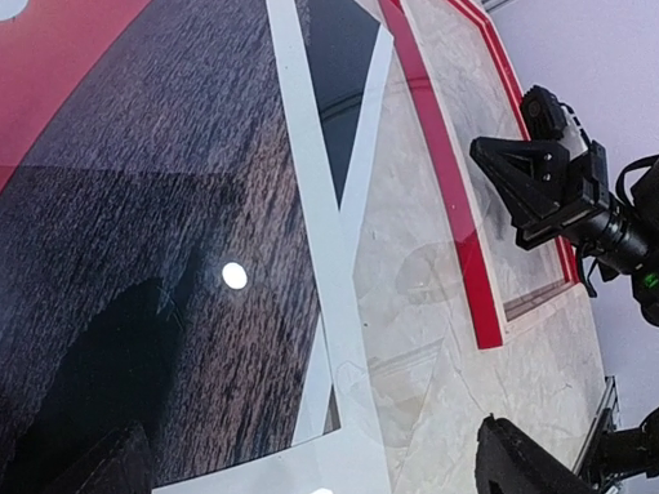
Which one is more in the foreground, the surface at (325, 352) or the surface at (601, 200)? Reply in plain English. the surface at (325, 352)
is the camera less than 20 centimeters away from the surface at (78, 25) Yes.
Could you estimate how far the surface at (356, 298) is from the camera? Reply in plain English. The depth is 22.9 centimeters.
Depth reading at the surface at (427, 221)? Reply in plain English. Maybe 30.6 centimeters.
What's the camera's distance to the surface at (88, 250)? Reply in plain English. Estimated at 13.2 centimeters.
Estimate depth: the surface at (114, 87). Reply in plain English. It's 15.3 centimeters away.
Give the 3D distance separating the surface at (356, 298) and the surface at (78, 25). Reply in plain English. That's roughly 18.0 centimeters.
What's the spatial distance between the surface at (325, 352) and the surface at (601, 200)? Reply in plain English. It comes to 25.6 centimeters.
